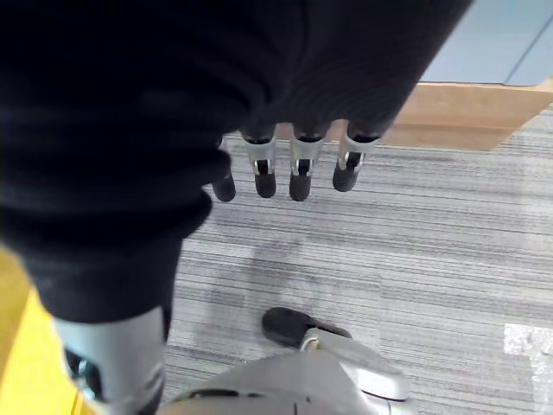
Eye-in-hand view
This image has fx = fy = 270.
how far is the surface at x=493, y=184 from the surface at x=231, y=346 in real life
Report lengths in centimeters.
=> Approximately 65.5 centimeters.
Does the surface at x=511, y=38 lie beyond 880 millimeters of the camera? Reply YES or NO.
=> NO.
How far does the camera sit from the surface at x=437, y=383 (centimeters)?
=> Approximately 49.9 centimeters.
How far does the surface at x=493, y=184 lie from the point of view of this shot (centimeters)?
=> Approximately 58.7 centimeters.
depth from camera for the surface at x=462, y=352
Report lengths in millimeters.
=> Approximately 510 millimeters.
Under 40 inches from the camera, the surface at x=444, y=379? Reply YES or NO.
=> YES.
